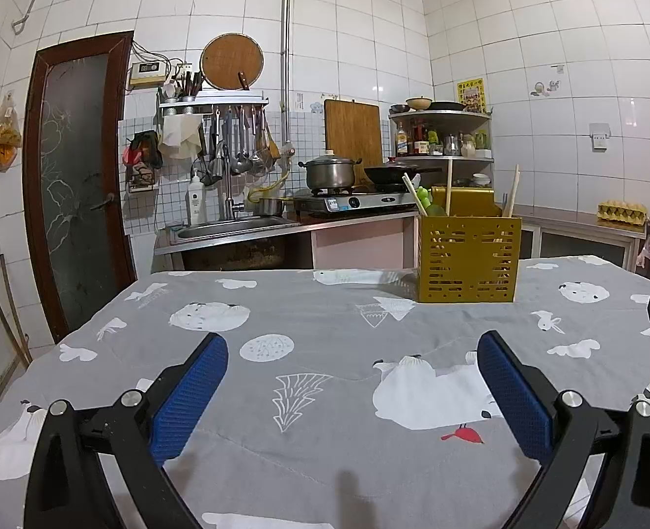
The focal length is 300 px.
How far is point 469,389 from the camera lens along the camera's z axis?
0.769 ft

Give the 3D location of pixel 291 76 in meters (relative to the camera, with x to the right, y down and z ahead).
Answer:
(-0.223, -1.113, 1.560)

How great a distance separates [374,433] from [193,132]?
146.6 cm

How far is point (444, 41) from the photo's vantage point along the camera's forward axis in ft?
6.133

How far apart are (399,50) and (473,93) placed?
0.673 m

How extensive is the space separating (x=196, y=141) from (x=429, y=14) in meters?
2.293

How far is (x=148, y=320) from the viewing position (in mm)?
384

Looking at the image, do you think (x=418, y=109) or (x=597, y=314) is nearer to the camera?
(x=597, y=314)

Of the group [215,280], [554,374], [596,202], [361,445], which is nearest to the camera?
[361,445]

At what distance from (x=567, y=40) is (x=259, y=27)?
1954mm

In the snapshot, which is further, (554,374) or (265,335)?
(265,335)

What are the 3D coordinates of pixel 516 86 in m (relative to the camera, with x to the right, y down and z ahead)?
(1.283, -1.212, 1.501)

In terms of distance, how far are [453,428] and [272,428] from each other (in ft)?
0.458

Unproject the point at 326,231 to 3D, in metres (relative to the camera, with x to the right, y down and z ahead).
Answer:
(0.007, -0.137, 1.277)

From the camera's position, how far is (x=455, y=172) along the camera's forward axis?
81.12 inches

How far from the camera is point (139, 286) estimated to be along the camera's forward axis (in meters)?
0.510

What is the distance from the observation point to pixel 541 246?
1.196 meters

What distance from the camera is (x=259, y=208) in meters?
1.586

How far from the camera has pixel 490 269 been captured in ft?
1.283

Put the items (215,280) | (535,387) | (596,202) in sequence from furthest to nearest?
(596,202) → (215,280) → (535,387)

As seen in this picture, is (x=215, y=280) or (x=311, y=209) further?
(x=311, y=209)

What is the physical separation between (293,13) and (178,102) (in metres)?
0.964

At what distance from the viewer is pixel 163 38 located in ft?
3.710
